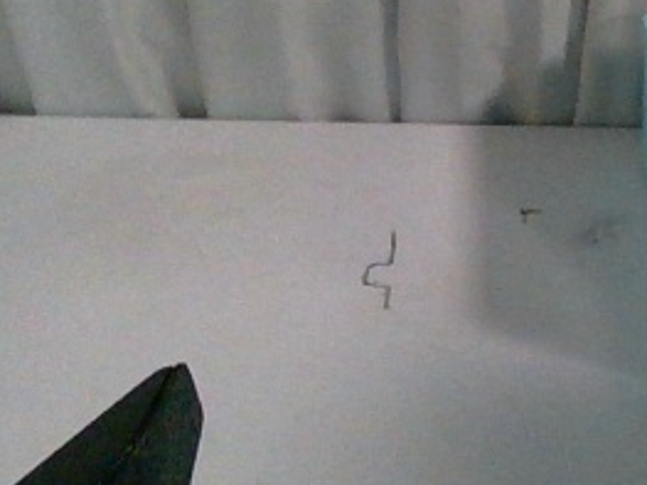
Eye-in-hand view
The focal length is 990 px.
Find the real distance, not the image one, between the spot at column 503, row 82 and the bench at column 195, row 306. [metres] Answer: It comes to 0.259 metres.
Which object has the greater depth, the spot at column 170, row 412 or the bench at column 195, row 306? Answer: The bench at column 195, row 306.
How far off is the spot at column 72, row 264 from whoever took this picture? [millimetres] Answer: Approximately 574 millimetres.
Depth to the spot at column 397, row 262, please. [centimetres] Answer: The camera is 55.1 centimetres from the spot at column 397, row 262.
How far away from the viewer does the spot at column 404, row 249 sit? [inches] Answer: It's about 22.0 inches away.
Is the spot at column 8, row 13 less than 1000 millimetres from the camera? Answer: yes
